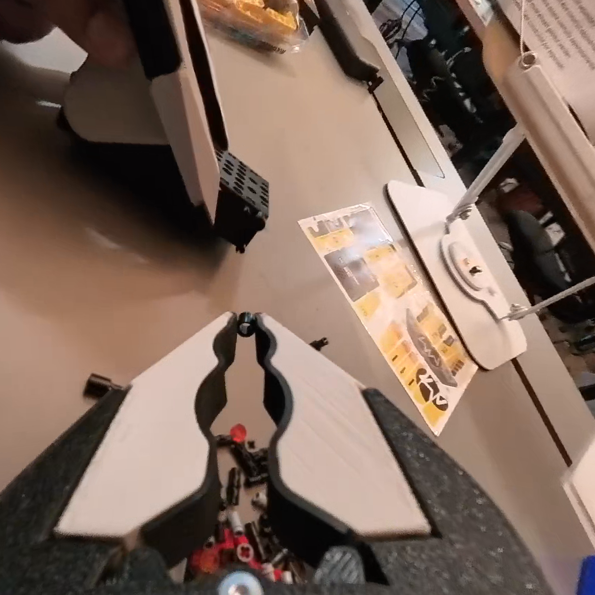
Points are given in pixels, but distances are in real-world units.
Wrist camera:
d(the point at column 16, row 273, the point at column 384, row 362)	23.5 cm.
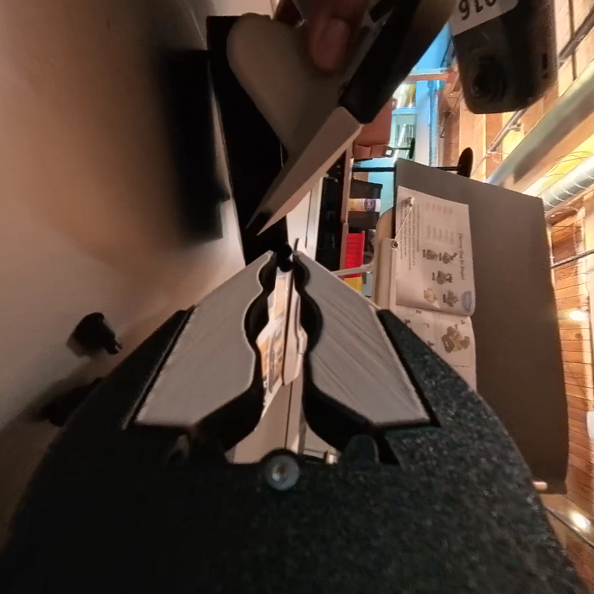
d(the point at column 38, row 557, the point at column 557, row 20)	625.5 cm.
